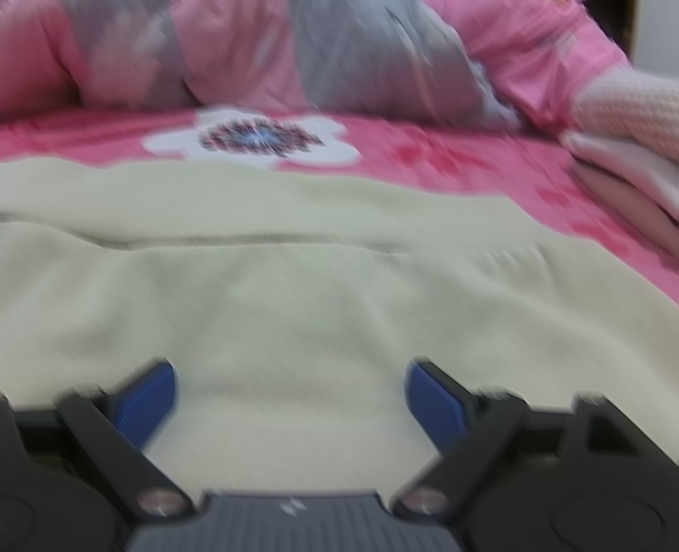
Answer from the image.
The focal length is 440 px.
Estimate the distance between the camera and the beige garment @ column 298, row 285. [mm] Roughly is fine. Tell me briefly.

That's 170 mm.

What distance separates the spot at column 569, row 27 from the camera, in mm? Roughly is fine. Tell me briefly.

That's 593 mm.

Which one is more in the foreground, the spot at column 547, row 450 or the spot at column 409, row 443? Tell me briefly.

The spot at column 547, row 450 sits closer.

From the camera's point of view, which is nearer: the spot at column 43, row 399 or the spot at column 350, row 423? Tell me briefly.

That's the spot at column 43, row 399.

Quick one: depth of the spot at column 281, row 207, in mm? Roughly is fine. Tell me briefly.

It's about 212 mm away.

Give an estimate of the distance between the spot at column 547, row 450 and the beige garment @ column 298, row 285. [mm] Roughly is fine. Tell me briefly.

Straight line: 110 mm.

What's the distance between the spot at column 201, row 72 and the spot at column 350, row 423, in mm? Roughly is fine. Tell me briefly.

The distance is about 536 mm.

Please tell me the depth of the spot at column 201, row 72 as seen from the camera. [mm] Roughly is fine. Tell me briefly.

It's roughly 531 mm from the lens.

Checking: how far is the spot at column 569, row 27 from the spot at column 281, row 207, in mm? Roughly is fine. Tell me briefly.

~676 mm

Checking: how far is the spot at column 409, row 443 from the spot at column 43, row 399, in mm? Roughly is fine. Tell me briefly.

I'd say 110 mm.

